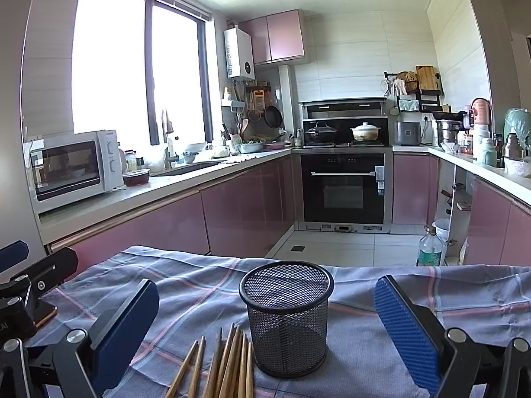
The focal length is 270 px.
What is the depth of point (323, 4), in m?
2.048
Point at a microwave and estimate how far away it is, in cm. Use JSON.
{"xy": [67, 168], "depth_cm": 74.7}
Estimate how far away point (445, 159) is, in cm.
153.7
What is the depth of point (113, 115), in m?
1.379
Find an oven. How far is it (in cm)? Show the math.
Pixel: (346, 187)
Edge pixels: (302, 190), (391, 190)
Apparent size = 391 - 302 = 89 px
True size ≈ 80.2 cm
Distance = focal length * true size / apparent size = 270 * 80.2 / 89 = 243.3 cm
